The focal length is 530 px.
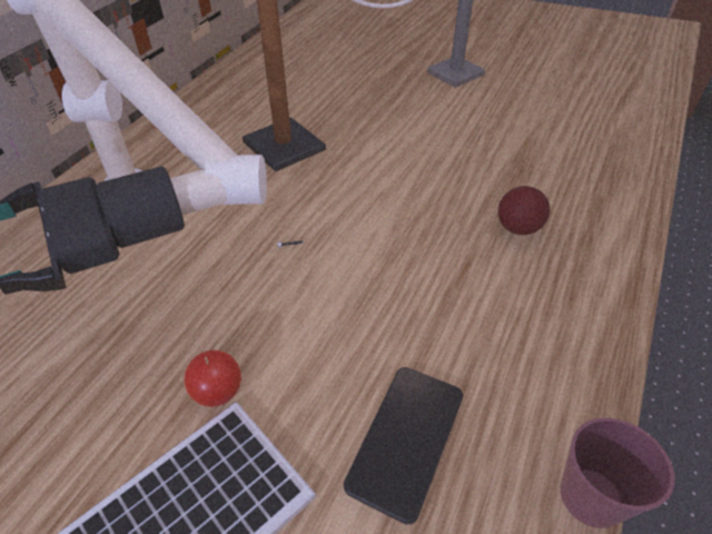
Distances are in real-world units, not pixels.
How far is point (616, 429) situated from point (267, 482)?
31.8 centimetres

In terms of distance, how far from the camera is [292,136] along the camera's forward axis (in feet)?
2.977

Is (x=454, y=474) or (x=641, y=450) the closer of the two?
(x=641, y=450)

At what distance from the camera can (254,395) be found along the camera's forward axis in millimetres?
580

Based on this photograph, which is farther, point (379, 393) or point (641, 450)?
point (379, 393)

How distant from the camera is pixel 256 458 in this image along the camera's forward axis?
0.514 metres

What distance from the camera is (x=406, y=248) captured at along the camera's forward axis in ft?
2.424

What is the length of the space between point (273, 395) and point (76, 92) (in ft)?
1.519

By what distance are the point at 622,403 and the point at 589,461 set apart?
0.312 feet

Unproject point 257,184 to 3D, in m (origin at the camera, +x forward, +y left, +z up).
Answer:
(0.558, 0.105, 0.088)

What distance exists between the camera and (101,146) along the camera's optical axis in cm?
72.6

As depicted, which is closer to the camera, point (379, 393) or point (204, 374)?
point (204, 374)

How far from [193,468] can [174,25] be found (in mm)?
837

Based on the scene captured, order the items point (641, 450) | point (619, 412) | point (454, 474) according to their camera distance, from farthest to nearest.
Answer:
point (619, 412)
point (454, 474)
point (641, 450)

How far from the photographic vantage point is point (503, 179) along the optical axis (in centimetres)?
84.3

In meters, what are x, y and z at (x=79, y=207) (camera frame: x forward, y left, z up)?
(0.510, 0.275, 0.059)

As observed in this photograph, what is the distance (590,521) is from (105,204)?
0.531m

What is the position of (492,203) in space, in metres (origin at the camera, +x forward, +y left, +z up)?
(0.805, -0.199, 0.095)

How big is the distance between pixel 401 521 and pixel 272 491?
0.121 metres

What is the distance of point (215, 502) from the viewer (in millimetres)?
485

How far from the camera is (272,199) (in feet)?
2.669

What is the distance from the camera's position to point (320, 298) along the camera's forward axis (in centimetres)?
67.7

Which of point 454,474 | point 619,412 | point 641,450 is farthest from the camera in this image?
point 619,412
